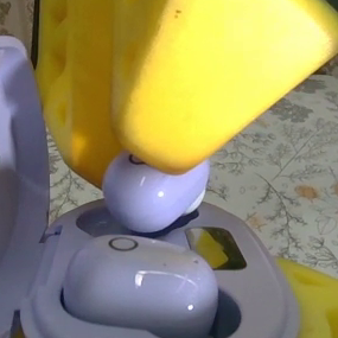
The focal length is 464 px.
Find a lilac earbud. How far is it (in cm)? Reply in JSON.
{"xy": [153, 189], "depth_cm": 7.8}
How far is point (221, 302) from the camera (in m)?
0.064
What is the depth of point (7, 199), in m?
0.078
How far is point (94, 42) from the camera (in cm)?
9.6
